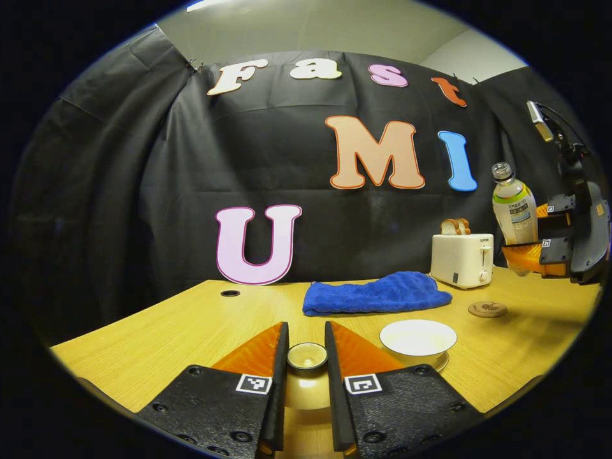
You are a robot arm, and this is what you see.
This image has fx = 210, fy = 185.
[request] Checking: how far is point column 317, row 165 from my camera right now?
[reply] 64 centimetres
[request] Checking: how far is point column 269, row 275 from my camera right now?
[reply] 59 centimetres
[request] Checking: how far is point column 263, row 208 from my camera right now?
[reply] 65 centimetres
[request] Checking: how far is point column 256, row 362 from my camera right now?
[reply] 8 centimetres
[request] Checking: how far is point column 386, row 262 from my camera right now?
[reply] 63 centimetres
[request] Checking: how far is point column 396, row 335 from my camera right now?
[reply] 17 centimetres
